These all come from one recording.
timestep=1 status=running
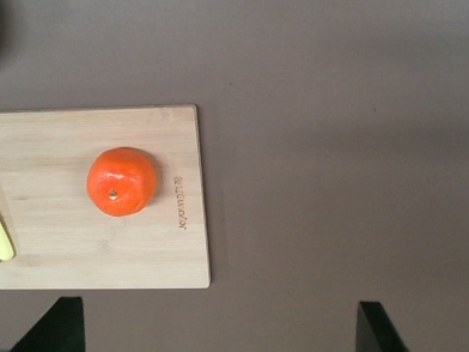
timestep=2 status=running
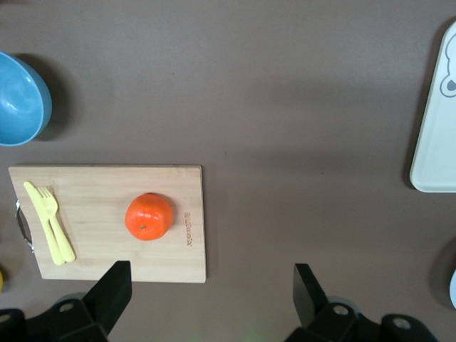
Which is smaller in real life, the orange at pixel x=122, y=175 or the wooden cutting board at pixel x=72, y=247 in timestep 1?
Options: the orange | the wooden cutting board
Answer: the orange
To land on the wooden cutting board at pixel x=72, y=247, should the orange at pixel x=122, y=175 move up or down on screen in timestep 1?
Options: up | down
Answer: down
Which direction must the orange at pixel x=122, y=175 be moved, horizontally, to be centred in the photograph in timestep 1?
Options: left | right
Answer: right
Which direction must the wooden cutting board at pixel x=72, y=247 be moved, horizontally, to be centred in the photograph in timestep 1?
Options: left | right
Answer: right
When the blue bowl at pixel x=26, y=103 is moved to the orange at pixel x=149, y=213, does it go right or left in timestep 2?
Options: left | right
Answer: right
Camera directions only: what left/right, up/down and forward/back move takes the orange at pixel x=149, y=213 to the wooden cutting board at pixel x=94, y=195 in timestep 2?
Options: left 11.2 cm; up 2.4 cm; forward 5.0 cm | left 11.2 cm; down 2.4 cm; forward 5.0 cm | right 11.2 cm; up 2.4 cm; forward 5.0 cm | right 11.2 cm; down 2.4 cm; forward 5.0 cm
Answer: left 11.2 cm; up 2.4 cm; forward 5.0 cm
